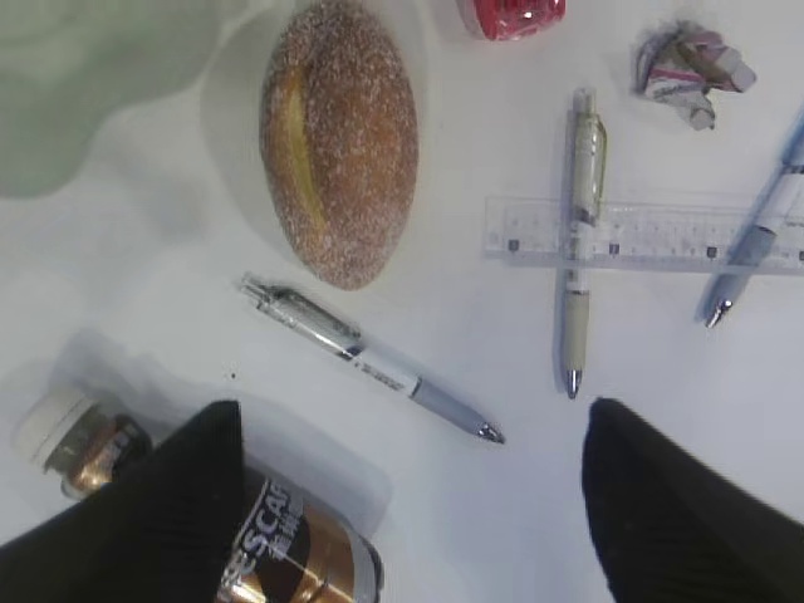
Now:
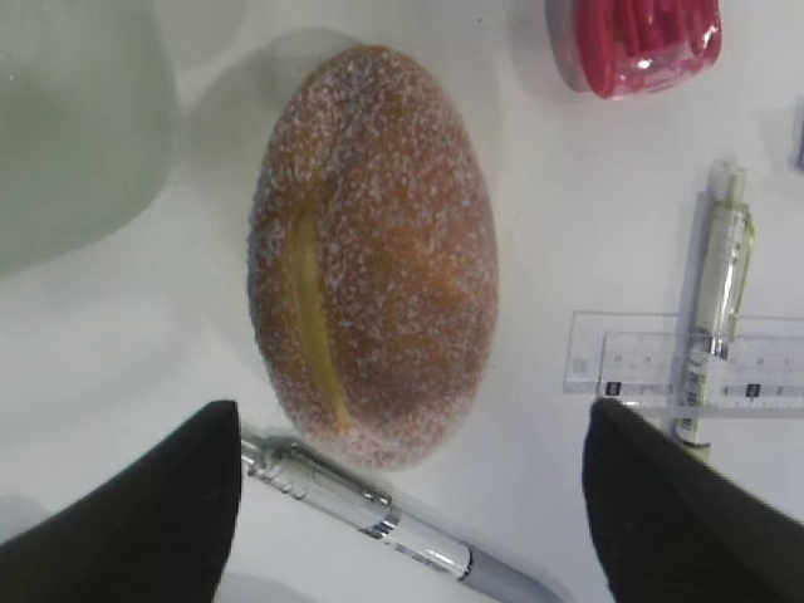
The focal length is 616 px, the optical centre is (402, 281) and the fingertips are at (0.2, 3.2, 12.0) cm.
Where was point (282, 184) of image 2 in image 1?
[280, 66]
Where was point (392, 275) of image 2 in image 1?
[347, 116]
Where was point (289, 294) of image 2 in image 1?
[285, 133]
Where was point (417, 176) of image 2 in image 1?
[362, 58]
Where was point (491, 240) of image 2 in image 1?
[409, 104]
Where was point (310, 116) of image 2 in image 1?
[298, 32]
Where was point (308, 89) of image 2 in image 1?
[297, 18]
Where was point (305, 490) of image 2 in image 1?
[297, 320]
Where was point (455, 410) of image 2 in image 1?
[391, 217]
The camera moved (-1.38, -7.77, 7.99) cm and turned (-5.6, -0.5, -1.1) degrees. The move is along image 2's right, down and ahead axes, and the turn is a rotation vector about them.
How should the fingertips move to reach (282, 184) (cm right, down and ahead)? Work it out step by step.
Match in image 1: (280, 66)
Lens distortion: small
Without the rotation = (280, 66) rotated by (5.6, 0.5, 1.1) degrees = (286, -6)
Disparity in y = -6 - 184 = -190 px
Pixels from centre = -6 - 281 = -287 px
Depth = (focal length * move down - pixels from centre * move ahead) / disparity = (616 * (-7.77) - (-287) * 7.99) / (-190) = (-4786.32 - (-2293.13)) / (-190) = -2493.19 / (-190) = 13.1 cm
Right of the camera = (x - centre x) * depth / focal length = (282 - 402) * 13.1 / 616 = -2.6 cm
Down from the camera = (y - centre y) * depth / focal length = (184 - 281) * 13.1 / 616 = -2.1 cm
From the fingertips = (right, down, depth) - fingertips = (-2.6, -2.1, 13.1) - (0.2, 3.2, 12.0) = (-2.8, -5.3, 1.1) cm
Between the fingers? no
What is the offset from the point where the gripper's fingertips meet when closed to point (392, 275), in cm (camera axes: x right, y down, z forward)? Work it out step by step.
Match in image 1: (347, 116)
Lens distortion: small
Without the rotation = (347, 116) rotated by (5.6, 0.5, 1.1) degrees = (355, 49)
Disparity in y = 49 - 275 = -226 px
Pixels from centre = 49 - 281 = -232 px
Depth = (focal length * move down - pixels from centre * move ahead) / disparity = (616 * (-7.77) - (-232) * 7.99) / (-226) = (-4786.32 - (-1853.68)) / (-226) = -2932.64 / (-226) = 13.0 cm
Right of the camera = (x - centre x) * depth / focal length = (392 - 402) * 13.0 / 616 = -0.2 cm
Down from the camera = (y - centre y) * depth / focal length = (275 - 281) * 13.0 / 616 = -0.1 cm
From the fingertips = (right, down, depth) - fingertips = (-0.2, -0.1, 13.0) - (0.2, 3.2, 12.0) = (-0.4, -3.3, 1.0) cm
Between the fingers? no
